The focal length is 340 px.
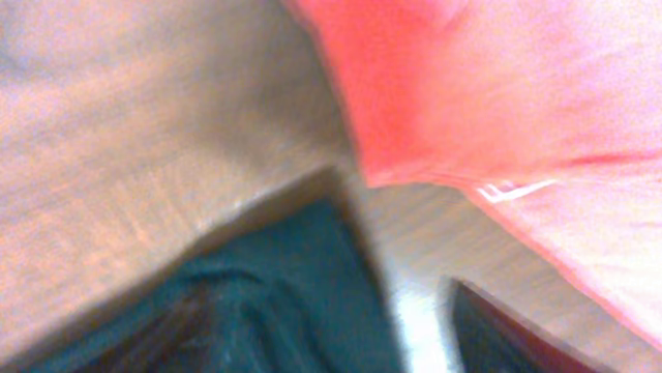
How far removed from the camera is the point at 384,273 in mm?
157

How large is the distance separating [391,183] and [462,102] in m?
0.045

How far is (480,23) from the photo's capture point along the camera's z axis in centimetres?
13.0

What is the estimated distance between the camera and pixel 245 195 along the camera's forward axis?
15.4 cm

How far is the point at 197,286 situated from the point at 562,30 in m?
0.191

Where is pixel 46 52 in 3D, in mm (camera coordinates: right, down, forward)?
(-126, -59, 149)

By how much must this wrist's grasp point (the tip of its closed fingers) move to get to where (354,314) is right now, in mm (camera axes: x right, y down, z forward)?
(13, 27, 64)

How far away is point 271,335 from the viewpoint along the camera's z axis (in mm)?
163

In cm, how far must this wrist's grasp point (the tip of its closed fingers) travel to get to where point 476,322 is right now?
3.9

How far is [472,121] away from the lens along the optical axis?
0.138 m

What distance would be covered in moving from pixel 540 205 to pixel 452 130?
1.97 inches

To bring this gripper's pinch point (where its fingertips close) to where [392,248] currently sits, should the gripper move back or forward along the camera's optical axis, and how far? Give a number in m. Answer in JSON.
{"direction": "forward", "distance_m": 0.060}

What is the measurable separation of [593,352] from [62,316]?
10.23 inches

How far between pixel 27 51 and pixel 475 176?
0.206 m

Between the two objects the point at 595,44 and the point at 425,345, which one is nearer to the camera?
the point at 595,44

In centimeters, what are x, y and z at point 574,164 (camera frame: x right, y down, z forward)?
(10.0, -0.8, 13.4)

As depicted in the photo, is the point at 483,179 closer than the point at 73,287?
Yes

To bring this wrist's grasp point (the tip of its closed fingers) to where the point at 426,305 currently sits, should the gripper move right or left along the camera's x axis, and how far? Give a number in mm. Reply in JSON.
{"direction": "right", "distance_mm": 47}

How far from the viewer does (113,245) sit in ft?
0.527

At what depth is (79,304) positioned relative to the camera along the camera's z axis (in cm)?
16.6

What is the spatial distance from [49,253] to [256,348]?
111mm

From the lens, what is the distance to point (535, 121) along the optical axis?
134 millimetres

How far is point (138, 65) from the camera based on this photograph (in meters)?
0.148

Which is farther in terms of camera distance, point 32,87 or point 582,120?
point 32,87

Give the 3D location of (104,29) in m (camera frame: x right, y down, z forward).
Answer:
(-0.098, -0.069, 0.147)
